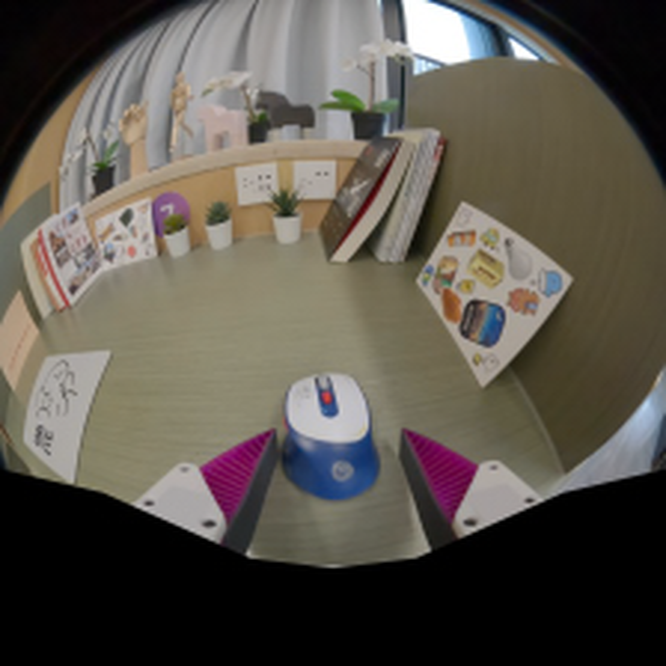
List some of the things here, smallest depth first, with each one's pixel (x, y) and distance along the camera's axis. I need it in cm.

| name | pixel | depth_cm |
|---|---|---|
| blue and white mouse | [328, 450] | 15.7 |
| white paper with drawing | [492, 289] | 24.8 |
| book | [370, 185] | 35.8 |
| book | [402, 245] | 41.4 |
| book | [382, 242] | 42.0 |
| purple round disc | [167, 203] | 44.2 |
| small potted succulent | [176, 239] | 44.9 |
| white power outlet | [254, 182] | 45.6 |
| small potted succulent | [283, 203] | 45.8 |
| small potted succulent | [218, 218] | 45.8 |
| white power outlet | [313, 179] | 47.3 |

